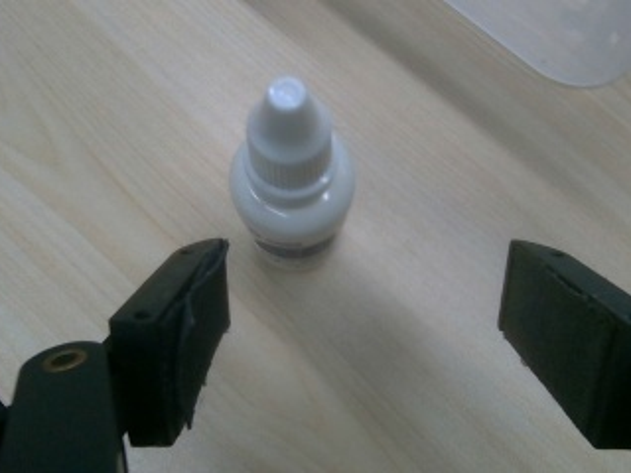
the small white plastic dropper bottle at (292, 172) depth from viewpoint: 8.3 cm
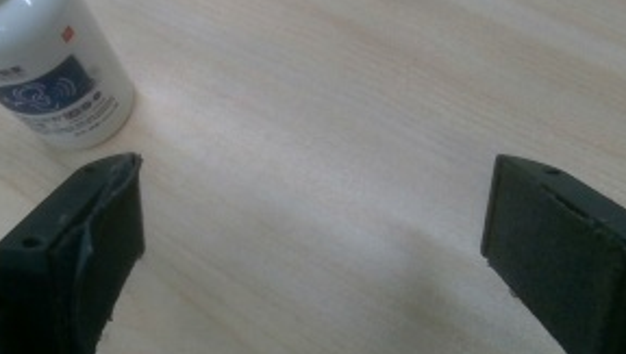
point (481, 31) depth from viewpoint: 14.8 cm
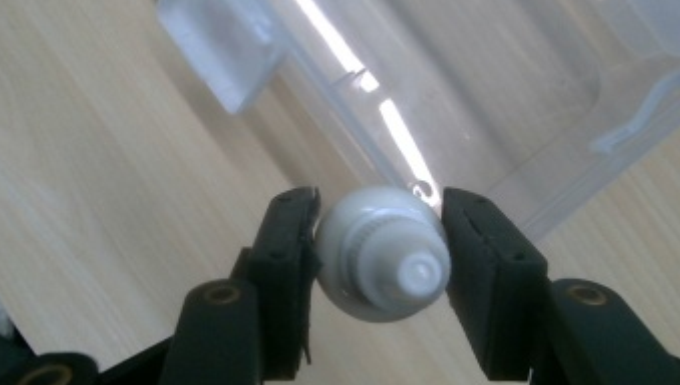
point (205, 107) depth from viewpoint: 26.9 cm
